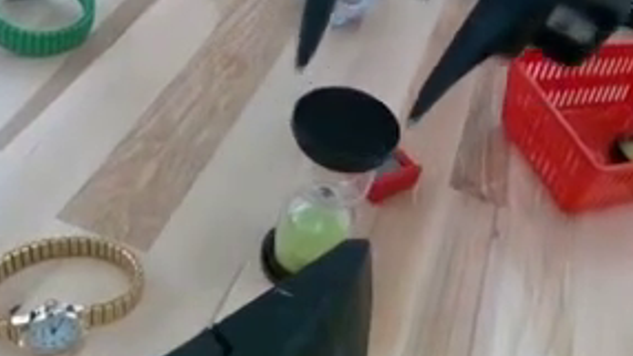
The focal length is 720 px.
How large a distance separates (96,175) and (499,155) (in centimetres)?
24.1

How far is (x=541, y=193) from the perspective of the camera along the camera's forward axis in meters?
0.45

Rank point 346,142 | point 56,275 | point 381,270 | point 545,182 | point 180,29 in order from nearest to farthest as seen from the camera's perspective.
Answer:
point 346,142
point 56,275
point 381,270
point 545,182
point 180,29

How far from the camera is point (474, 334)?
36.5 centimetres

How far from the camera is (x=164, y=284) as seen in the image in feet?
1.16

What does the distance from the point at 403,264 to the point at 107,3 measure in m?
0.26

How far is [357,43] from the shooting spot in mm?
519

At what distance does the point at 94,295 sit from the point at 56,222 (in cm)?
4.5

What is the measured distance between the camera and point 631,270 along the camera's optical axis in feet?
1.36

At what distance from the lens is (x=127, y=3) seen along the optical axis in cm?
49.3

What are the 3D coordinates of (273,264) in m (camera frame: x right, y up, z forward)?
(-0.020, -0.042, 0.368)

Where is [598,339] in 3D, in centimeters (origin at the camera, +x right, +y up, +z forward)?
(15.4, -8.9, 37.6)

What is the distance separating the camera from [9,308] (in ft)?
1.10

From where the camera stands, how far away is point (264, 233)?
0.39 metres

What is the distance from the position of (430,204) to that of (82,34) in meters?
0.23

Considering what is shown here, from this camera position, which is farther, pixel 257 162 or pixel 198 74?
pixel 198 74

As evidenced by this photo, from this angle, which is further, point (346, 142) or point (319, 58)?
point (319, 58)
